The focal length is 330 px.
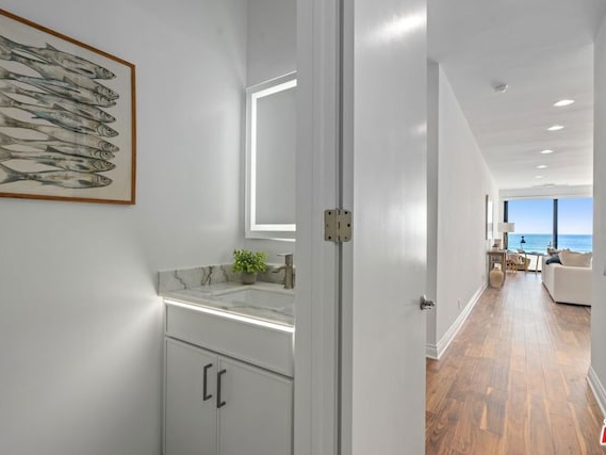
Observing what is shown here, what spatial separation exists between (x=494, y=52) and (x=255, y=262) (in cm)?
259

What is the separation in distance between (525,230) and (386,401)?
13800 mm

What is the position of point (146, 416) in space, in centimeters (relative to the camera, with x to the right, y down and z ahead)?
(-81, 97, 171)

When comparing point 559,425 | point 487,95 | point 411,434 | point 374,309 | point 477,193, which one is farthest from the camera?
point 477,193

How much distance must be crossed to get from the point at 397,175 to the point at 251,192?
4.31 ft

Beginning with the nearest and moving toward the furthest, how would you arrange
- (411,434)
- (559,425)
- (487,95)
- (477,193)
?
(411,434)
(559,425)
(487,95)
(477,193)

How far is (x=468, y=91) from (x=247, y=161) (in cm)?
264

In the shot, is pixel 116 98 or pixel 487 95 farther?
pixel 487 95

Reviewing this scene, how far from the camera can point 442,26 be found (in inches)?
93.3

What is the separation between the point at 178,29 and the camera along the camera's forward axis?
1.88 meters

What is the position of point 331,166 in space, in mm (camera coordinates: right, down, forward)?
(79, -165, 888)

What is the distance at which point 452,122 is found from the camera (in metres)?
3.53

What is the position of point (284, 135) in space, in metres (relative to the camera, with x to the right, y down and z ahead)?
(-0.12, -0.60, 2.15)

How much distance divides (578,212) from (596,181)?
1221 cm

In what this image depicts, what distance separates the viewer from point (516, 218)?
39.9 ft

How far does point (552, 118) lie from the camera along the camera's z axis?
4.10 m

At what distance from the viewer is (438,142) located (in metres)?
2.96

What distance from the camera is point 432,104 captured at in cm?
295

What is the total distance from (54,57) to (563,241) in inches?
1175

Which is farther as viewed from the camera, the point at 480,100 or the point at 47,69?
the point at 480,100

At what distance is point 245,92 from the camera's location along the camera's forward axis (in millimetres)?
2278

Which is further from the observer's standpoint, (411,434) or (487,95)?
(487,95)

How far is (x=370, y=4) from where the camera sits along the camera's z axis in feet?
3.12
